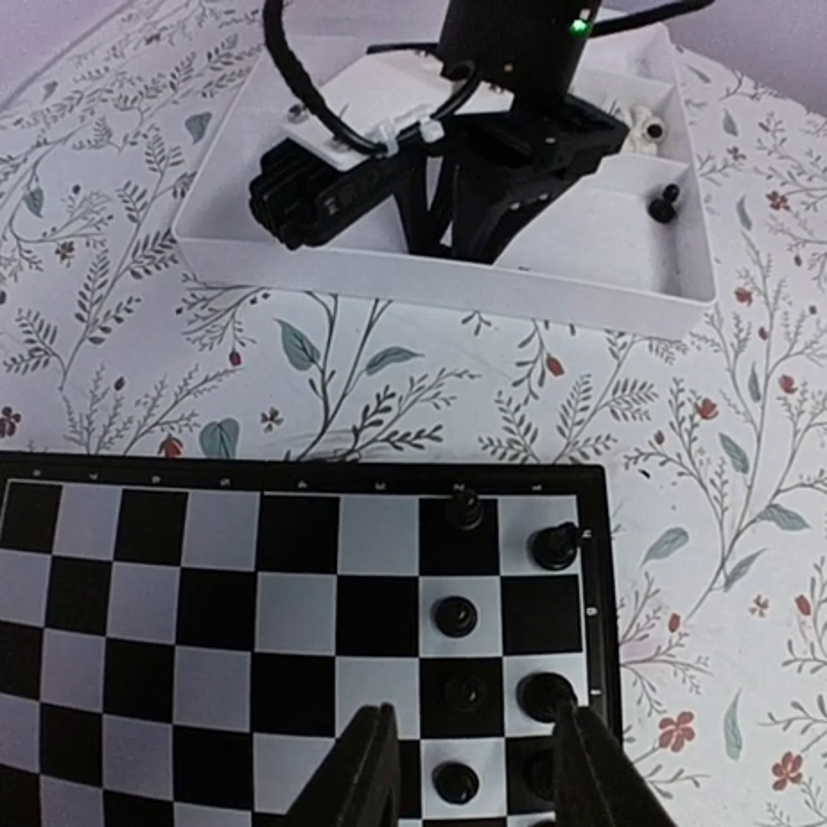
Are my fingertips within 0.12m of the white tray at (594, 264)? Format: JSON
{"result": false}
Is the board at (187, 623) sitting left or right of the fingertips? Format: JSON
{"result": "left"}
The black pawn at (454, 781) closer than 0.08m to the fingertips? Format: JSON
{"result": false}
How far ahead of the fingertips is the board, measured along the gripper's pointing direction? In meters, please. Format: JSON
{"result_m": 0.095}
